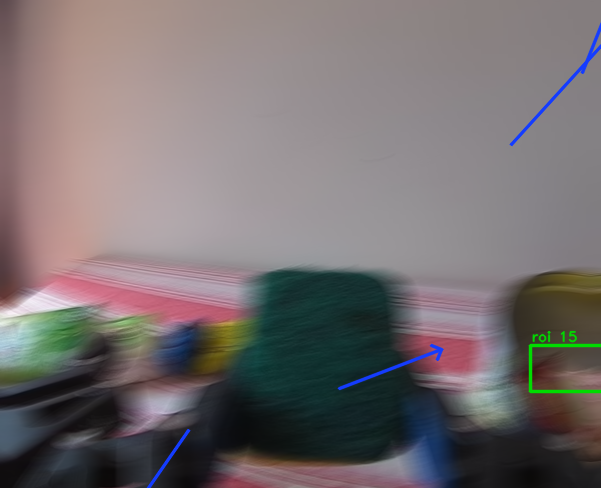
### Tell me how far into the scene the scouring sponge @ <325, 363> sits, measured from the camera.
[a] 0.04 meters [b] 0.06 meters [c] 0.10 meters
[c]

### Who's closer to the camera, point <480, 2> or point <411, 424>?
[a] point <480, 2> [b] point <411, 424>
[b]

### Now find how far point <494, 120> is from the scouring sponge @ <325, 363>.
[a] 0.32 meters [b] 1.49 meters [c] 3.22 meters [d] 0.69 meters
[a]

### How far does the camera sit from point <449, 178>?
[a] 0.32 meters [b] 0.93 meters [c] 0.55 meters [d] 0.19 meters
[a]

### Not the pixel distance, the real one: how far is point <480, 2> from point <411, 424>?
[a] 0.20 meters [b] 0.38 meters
[b]

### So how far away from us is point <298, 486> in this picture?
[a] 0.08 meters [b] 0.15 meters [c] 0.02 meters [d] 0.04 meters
[b]

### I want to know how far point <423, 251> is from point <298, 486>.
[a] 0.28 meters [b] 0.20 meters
[a]

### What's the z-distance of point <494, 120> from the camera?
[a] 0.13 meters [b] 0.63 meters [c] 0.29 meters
[c]

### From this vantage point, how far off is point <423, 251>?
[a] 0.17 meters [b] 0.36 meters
[b]

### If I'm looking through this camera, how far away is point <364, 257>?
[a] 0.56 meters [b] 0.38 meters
[b]

